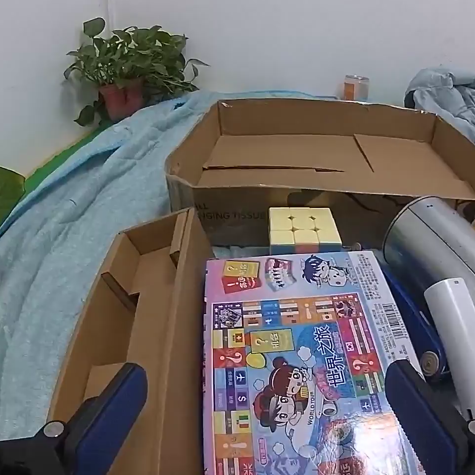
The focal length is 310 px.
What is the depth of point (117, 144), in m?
0.576
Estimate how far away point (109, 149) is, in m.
0.555
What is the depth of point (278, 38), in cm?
86.3
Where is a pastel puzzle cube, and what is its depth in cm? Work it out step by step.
Position in the image: (296, 229)
Edges: (269, 231), (336, 227)
Span in the image = √((336 - 269)² + (231 - 227)²) = 67 px
Actual span ≈ 6.1 cm
Depth = focal length · actual span / span in the image = 310 · 6.1 / 67 = 28.2 cm
